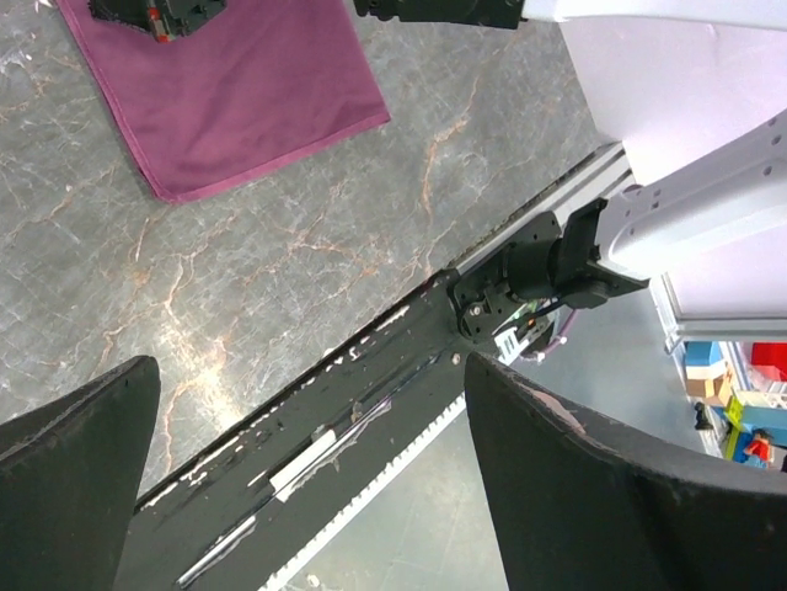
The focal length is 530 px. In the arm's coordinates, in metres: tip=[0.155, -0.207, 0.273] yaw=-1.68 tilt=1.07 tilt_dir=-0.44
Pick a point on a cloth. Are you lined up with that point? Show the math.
Cloth: pixel (233, 99)
Spot straight below the gripper: (121, 356)
Offset right in the image: about 0.080 m
Offset up in the image: about 0.206 m
Image right, in the arm's axes = (cos(yaw), sin(yaw)) = (cos(-1.68), sin(-1.68)) = (-0.109, -0.994)
Image up, in the arm's axes = (-sin(yaw), cos(yaw)) = (0.994, -0.109)
Move = offset right * image right + offset up * image up = 0.080 * (-0.109, -0.994) + 0.206 * (0.994, -0.109) = (0.196, -0.102) m
Target = tip + move = (0.155, -0.207) + (0.196, -0.102) = (0.351, -0.309) m
Distance to move = sqrt(0.196^2 + (-0.102)^2) = 0.221 m
Lined up (within 0.02 m)? 0.221 >= 0.02, so no
